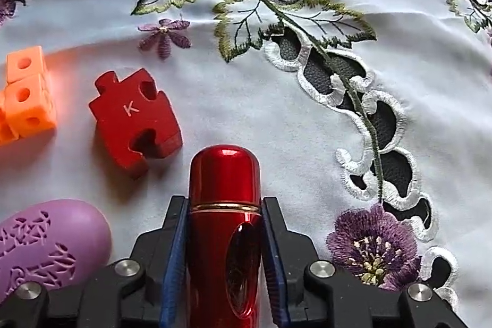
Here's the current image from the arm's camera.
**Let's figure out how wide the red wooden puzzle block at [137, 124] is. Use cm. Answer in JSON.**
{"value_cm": 3.2}

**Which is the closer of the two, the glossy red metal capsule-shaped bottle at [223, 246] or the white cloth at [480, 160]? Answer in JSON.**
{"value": "glossy red metal capsule-shaped bottle"}

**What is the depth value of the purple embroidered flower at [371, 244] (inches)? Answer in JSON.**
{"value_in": 4.8}

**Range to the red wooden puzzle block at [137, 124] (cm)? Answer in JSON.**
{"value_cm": 13.1}

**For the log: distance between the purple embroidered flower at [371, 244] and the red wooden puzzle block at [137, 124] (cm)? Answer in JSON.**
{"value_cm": 11.0}

